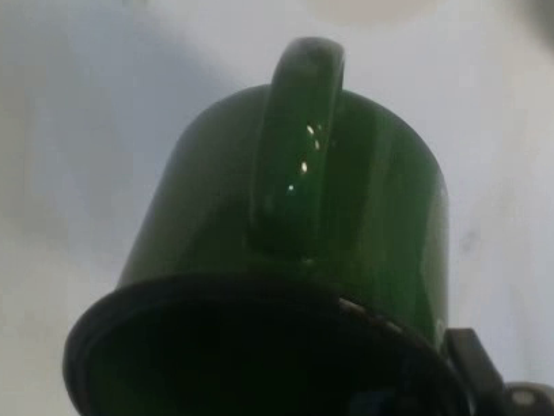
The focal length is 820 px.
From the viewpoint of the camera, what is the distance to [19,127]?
14.26 inches

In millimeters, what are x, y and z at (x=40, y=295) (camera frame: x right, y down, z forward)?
(-111, 41, 387)

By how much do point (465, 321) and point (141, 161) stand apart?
0.17m

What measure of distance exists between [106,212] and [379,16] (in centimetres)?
14.8

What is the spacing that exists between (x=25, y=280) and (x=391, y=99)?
18.8cm

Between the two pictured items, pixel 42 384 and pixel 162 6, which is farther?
pixel 42 384

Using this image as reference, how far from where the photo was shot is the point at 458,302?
14.93 inches

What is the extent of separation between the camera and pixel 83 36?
1.142ft

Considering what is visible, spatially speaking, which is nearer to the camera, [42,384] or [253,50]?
[253,50]

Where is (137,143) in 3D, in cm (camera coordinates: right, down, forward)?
(-6.1, -2.8, 36.4)

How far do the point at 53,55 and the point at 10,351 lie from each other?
145 millimetres

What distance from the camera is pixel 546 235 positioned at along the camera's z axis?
369 mm

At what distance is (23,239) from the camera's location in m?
0.38

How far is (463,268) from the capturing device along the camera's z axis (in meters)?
0.37

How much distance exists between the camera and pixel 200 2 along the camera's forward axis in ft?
1.12

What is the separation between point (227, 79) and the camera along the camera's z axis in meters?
0.35
